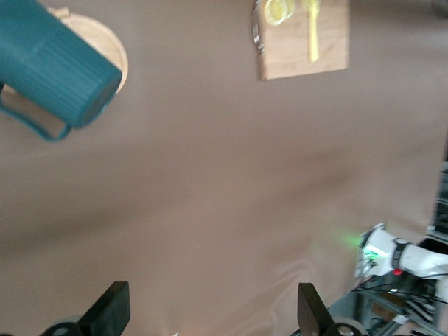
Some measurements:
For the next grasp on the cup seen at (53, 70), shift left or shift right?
left
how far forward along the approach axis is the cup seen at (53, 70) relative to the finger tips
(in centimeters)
19.7
